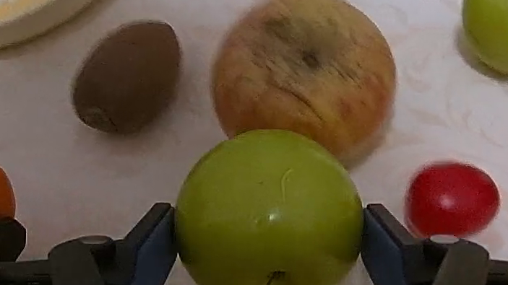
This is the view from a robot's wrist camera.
How far does the little red fruit at (451, 198) lie from the point of view of this shot? Measure in m. A rough figure will do.
0.18 m
How wide should I open the fingers to get around the kiwi at (126, 81)? Measure in m. A rough figure will do.
0.06 m
I'm wondering how far the little red fruit at (451, 198) is from the kiwi at (126, 81). Measure in m. A rough figure will do.
0.15 m
Please tell me the depth of the kiwi at (126, 81) as seen from the camera. Measure in m. A rough figure will do.
0.24 m
